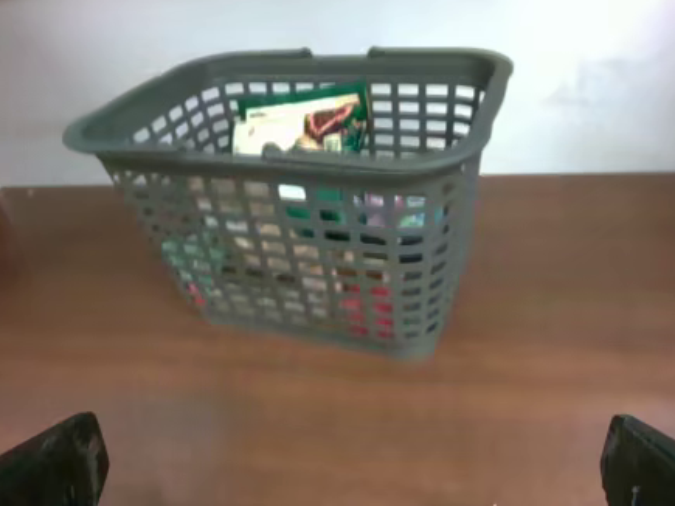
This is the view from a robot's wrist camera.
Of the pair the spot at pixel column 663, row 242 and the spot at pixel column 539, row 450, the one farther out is the spot at pixel column 663, row 242.
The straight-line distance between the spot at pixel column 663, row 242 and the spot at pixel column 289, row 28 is 26 inches.
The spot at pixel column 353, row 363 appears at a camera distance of 23 inches.
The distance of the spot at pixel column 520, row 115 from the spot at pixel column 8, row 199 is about 41 inches.
